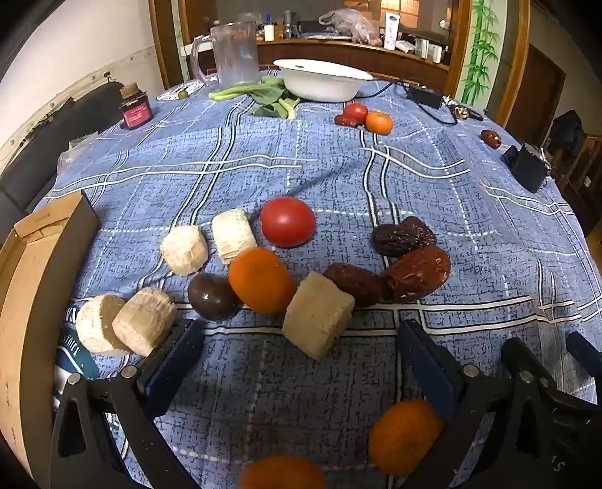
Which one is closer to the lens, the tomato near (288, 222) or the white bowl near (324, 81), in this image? the tomato
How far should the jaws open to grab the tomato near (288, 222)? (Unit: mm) 32 millimeters
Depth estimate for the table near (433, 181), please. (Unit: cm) 18.3 centimeters
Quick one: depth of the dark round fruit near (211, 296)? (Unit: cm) 10.3 centimeters
